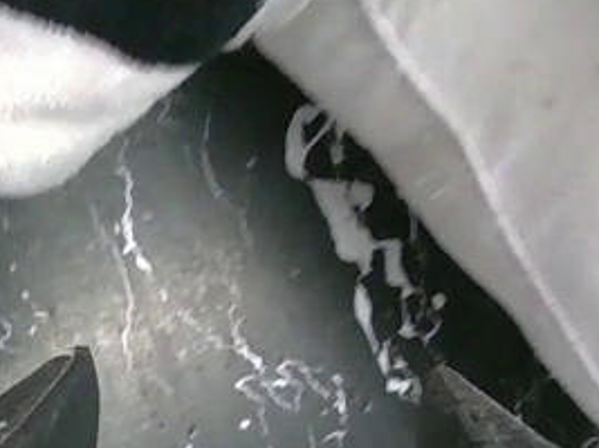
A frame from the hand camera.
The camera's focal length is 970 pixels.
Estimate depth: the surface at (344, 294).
I'd estimate 28.3 cm.
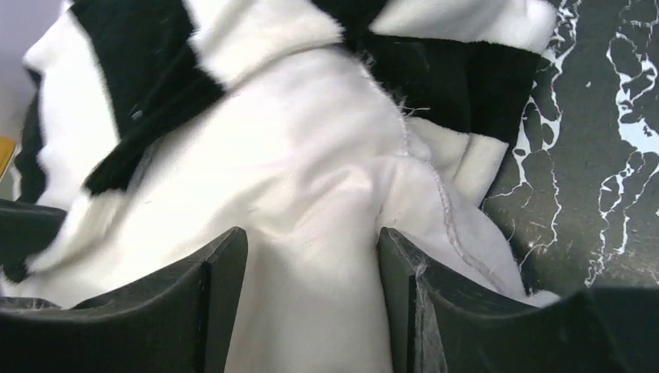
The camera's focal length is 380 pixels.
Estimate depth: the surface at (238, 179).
I'd estimate 14.9 cm.
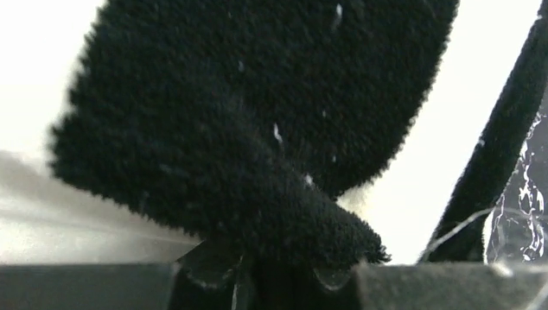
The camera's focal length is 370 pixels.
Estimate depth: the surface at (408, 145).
I'd estimate 11.2 cm.
